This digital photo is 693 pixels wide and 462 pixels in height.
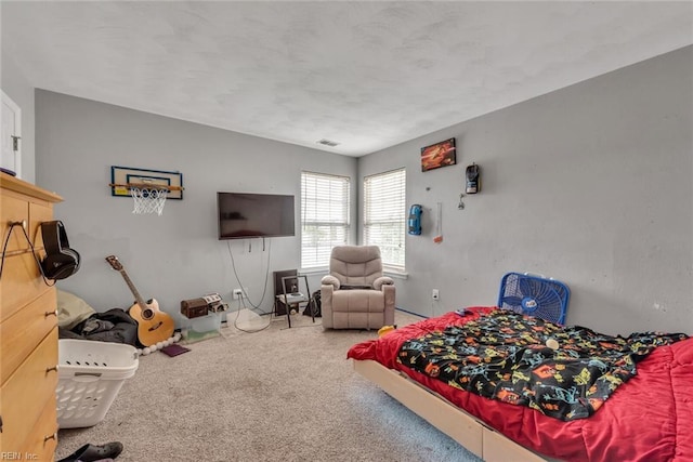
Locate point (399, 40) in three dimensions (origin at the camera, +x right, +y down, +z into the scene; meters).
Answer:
(0.36, -1.29, 1.94)

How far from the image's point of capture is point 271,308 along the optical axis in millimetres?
4109

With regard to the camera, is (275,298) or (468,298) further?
(275,298)

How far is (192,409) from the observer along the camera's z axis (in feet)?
6.44

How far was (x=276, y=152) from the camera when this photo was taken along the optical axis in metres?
4.14

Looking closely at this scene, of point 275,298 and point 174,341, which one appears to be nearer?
point 174,341

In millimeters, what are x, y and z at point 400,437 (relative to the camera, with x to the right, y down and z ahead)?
(318, 1228, 1701)

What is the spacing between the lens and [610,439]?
107cm

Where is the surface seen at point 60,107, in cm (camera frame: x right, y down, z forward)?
(-273, -118, 273)

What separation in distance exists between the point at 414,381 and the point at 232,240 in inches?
114

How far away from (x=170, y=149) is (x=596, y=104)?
4257 millimetres

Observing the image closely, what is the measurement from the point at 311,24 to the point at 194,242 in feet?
9.10

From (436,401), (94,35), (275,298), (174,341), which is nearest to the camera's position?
(436,401)

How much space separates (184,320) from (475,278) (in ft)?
11.4

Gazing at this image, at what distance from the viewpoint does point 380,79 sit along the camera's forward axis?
8.03 feet

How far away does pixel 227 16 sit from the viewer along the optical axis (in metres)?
1.72

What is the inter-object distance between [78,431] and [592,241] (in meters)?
3.99

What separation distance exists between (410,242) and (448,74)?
229 centimetres

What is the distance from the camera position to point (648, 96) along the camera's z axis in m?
2.18

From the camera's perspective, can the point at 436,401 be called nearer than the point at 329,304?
Yes

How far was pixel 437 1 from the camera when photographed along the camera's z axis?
5.29ft

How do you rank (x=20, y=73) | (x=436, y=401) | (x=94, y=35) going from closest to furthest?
(x=436, y=401)
(x=94, y=35)
(x=20, y=73)

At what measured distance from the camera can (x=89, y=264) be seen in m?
2.88
